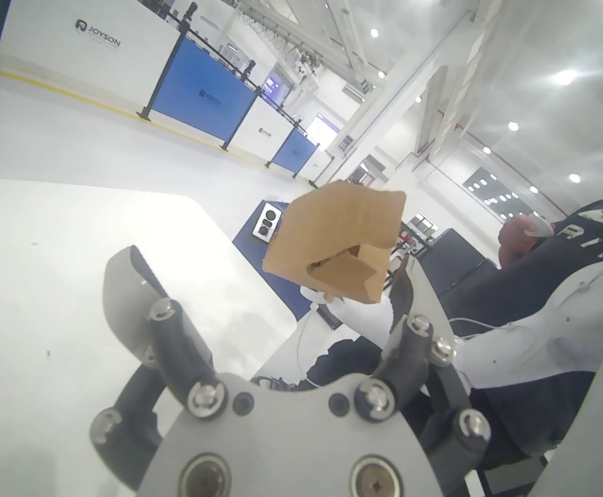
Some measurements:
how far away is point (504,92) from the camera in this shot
Around 4.84 meters.
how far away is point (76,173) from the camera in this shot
Around 1.47 meters.
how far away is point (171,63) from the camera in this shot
Around 2.56 meters.
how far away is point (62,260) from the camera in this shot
Around 0.38 meters.
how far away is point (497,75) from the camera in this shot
Around 4.74 meters.
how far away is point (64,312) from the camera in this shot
Around 0.32 meters.
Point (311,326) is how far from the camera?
Around 1.96 meters.
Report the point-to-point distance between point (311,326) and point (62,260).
Around 1.80 meters.
